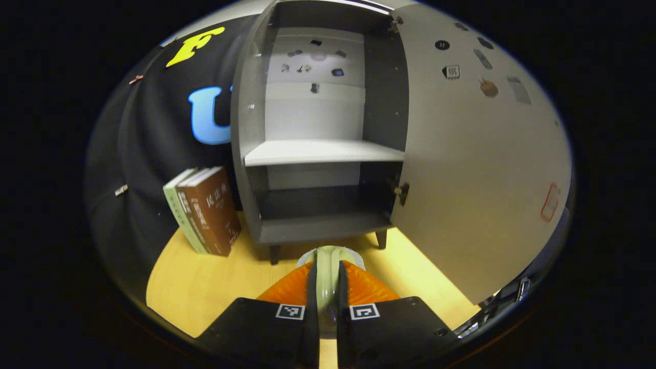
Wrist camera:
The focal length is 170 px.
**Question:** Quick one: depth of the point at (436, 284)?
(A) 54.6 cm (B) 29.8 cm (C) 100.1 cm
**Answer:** (B)

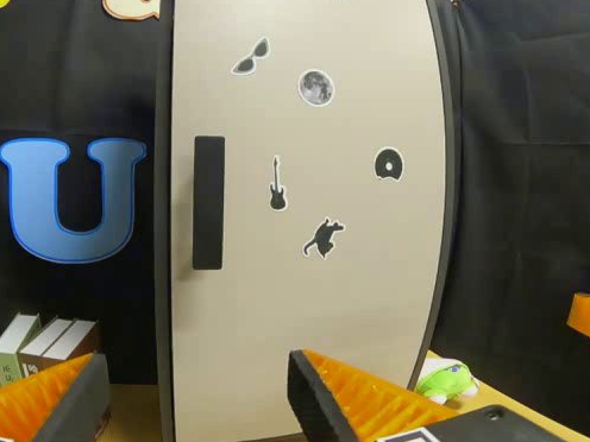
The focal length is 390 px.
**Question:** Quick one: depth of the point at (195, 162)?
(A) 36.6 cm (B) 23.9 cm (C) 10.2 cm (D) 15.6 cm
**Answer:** (A)

